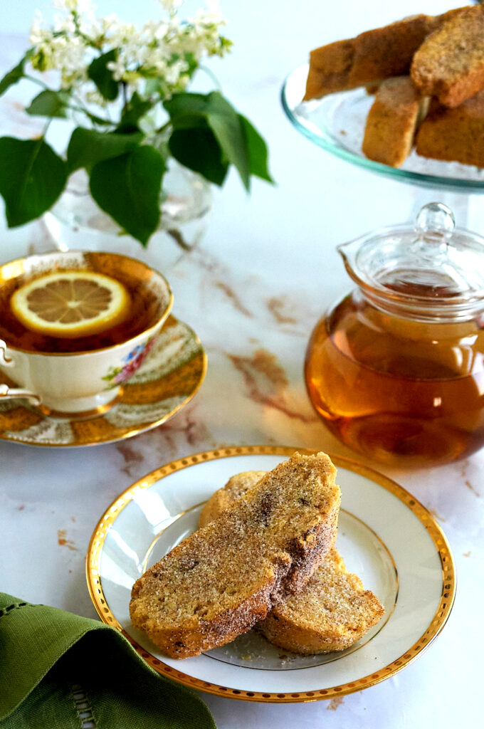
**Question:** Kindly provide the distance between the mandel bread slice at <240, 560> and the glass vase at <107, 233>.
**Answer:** 13.2 in

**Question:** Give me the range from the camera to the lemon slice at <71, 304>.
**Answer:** 24.1 in

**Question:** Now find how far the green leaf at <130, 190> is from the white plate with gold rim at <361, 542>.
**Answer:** 9.4 in

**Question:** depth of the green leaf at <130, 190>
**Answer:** 25.8 in

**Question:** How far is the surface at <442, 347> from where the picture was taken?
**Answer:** 22.1 in

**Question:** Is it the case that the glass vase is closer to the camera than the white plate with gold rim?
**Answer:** no

